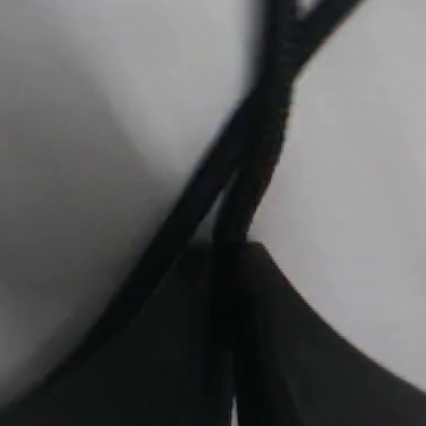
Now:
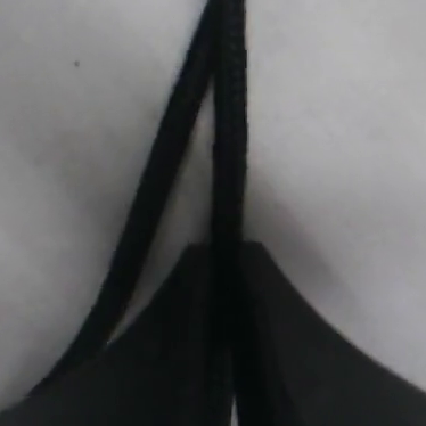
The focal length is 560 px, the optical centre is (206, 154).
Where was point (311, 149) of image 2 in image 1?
[329, 286]
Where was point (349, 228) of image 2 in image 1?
hidden
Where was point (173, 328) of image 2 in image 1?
on the gripper
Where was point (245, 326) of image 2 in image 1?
on the gripper
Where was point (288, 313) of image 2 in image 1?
on the gripper
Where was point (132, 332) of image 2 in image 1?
on the gripper
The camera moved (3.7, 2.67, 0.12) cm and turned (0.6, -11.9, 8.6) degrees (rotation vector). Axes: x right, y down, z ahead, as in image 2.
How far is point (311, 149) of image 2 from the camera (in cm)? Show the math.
Same point in image 1: (329, 286)
Lens distortion: small
Without the rotation = (329, 286) rotated by (-0.6, 11.9, -8.6) degrees = (480, 272)
Shift in x = 480 − 311 = 169 px
Pixels from centre = 480 − 206 = 274 px
Depth = (focal length × move right − pixels from centre × move ahead) ÷ shift = (560 × 3.7 − 274 × 0.12) ÷ 169 = (2072 − 32.88) ÷ 169 = 2039.12 ÷ 169 = 12.1 cm
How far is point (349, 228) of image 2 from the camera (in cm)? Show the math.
Same point in image 1: hidden, so can't triangulate
Depth by eye ≈ 12.5 cm
